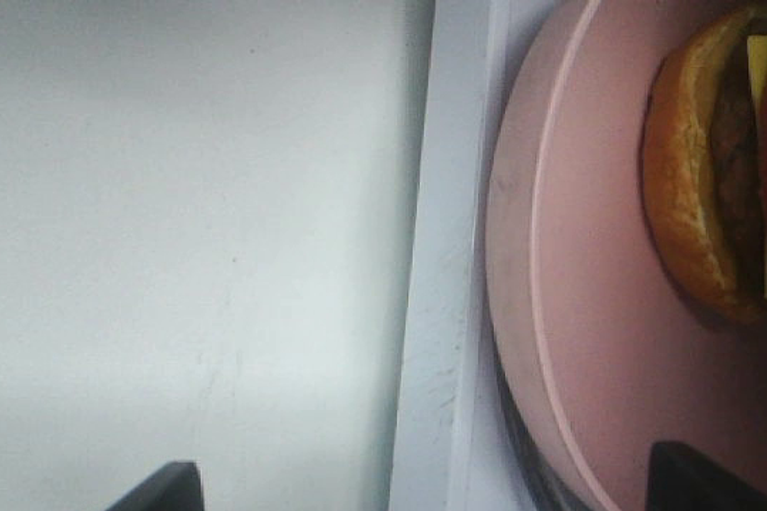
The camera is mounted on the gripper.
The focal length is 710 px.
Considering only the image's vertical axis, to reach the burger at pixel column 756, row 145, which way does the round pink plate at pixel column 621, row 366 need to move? Up
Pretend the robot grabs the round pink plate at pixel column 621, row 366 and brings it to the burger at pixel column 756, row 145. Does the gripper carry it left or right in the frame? Right
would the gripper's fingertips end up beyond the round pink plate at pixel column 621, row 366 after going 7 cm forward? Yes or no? No
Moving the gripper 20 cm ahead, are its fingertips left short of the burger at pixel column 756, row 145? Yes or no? No
